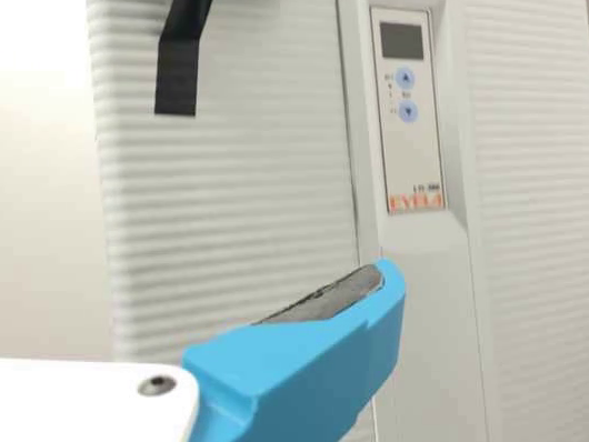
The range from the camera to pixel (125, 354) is 20.6 centimeters.
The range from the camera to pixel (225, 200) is 21.8 centimeters.
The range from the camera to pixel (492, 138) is 26.1 centimeters.
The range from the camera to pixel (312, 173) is 23.2 centimeters.
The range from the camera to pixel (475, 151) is 25.9 centimeters.
